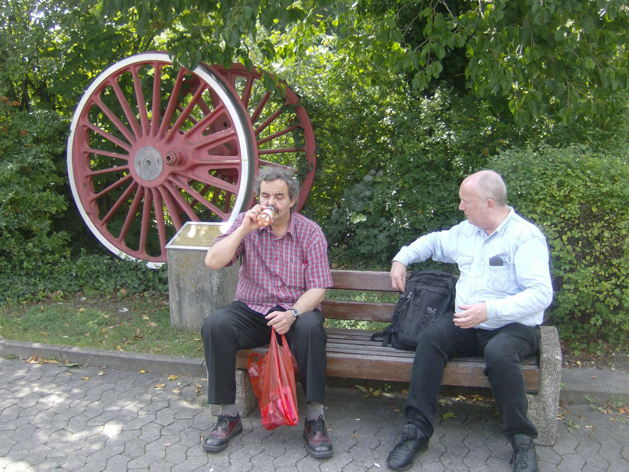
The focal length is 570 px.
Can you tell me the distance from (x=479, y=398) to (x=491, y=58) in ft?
8.93

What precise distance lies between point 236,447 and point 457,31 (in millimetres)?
4231

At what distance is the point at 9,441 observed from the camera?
118 inches

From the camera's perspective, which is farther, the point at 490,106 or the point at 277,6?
the point at 490,106

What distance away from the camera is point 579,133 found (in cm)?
542

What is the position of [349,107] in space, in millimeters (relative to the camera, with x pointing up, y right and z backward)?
(1493, 406, -6699)

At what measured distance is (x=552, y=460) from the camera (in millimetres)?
2836

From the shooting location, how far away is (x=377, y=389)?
145 inches

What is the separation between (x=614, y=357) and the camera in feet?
13.0

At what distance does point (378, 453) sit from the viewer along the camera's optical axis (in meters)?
2.91

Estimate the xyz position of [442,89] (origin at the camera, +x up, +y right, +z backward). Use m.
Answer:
(1.53, 1.34, -5.99)

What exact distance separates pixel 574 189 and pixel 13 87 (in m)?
5.74

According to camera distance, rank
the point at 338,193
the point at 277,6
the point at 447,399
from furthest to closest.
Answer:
the point at 338,193
the point at 277,6
the point at 447,399

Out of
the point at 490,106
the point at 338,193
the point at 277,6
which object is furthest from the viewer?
the point at 338,193

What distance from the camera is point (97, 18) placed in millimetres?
5445

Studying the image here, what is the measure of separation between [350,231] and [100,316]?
2.80 metres

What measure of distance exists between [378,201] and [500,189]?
9.83ft

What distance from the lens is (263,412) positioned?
2.85m

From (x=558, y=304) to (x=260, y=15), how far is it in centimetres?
309

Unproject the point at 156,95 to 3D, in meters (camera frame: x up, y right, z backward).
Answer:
(1.40, -1.57, -5.70)

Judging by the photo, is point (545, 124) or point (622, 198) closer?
point (622, 198)

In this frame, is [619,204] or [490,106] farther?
[490,106]

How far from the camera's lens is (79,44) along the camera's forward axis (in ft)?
19.7
